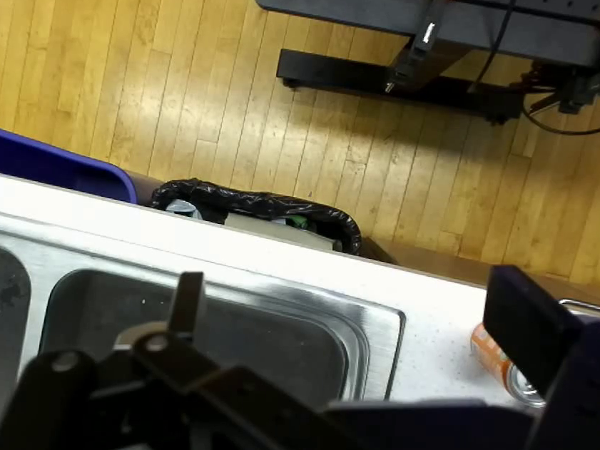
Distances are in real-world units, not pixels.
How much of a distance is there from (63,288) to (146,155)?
0.854 m

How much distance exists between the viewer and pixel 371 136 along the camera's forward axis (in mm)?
1404

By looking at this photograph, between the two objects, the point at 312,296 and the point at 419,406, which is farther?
the point at 312,296

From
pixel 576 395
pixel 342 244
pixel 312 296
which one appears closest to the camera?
pixel 576 395

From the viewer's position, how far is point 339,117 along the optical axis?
140.0cm

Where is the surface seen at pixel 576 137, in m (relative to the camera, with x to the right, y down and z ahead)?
(0.689, -0.218, 1.402)

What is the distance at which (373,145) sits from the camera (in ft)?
4.611

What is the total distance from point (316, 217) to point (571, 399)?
87.8 cm

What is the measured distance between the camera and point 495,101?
1.359 m

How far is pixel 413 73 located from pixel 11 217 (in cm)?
51.9

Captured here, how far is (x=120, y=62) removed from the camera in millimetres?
1393

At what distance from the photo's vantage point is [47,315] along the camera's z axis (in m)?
0.595

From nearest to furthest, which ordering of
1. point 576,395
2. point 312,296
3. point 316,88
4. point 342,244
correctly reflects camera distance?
point 576,395
point 312,296
point 342,244
point 316,88

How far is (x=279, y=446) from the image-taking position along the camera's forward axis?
78 millimetres

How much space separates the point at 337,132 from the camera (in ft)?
4.601

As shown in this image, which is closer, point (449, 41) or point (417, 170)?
point (449, 41)

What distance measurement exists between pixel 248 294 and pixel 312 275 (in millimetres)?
79

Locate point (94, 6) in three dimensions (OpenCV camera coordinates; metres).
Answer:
(-0.557, -0.592, 1.384)

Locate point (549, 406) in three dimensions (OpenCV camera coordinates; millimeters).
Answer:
(41, 31, 92)

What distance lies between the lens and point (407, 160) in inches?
55.43

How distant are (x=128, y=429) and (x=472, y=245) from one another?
4.591ft

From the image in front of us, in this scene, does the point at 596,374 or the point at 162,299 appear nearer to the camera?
the point at 596,374

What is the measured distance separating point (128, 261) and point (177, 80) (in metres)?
0.903
